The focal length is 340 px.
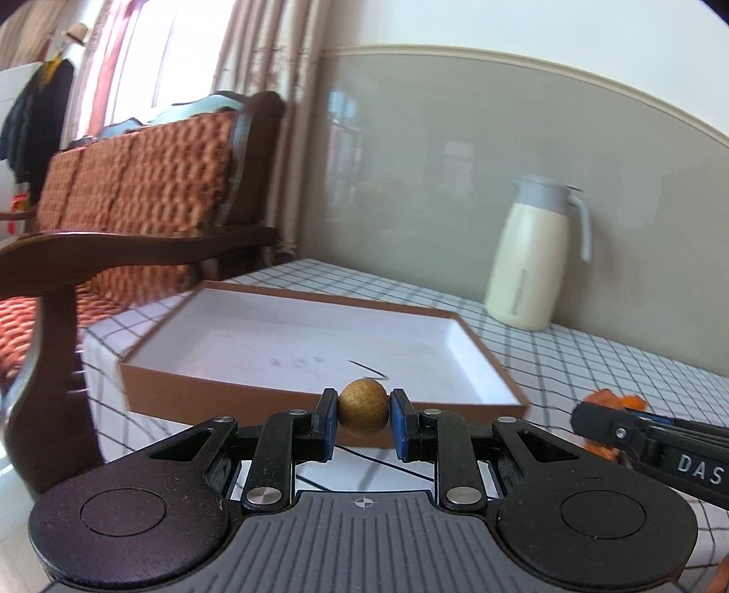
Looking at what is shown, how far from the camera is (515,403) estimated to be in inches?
9.65

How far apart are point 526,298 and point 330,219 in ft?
1.613

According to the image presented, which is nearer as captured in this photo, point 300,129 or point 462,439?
point 462,439

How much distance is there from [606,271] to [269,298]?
2.160 ft

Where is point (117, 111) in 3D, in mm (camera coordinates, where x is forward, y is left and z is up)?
(1211, 1325, 1097)

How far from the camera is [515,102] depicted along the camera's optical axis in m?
0.570

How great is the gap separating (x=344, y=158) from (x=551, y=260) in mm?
518

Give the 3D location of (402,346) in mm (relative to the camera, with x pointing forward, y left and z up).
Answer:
(418, -46, -38)

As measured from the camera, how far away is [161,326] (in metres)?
0.289

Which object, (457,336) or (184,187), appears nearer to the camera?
(457,336)

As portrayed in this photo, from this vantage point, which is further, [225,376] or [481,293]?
[481,293]

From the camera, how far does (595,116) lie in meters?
0.507

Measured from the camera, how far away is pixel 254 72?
68.1 cm

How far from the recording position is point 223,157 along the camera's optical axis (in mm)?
653

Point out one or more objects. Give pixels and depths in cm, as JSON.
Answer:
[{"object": "tan round fruit", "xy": [362, 412], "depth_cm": 12.8}]

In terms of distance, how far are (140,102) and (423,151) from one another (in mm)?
1413

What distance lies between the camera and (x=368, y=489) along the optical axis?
20.9cm

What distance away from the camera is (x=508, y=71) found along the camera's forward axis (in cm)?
55.3
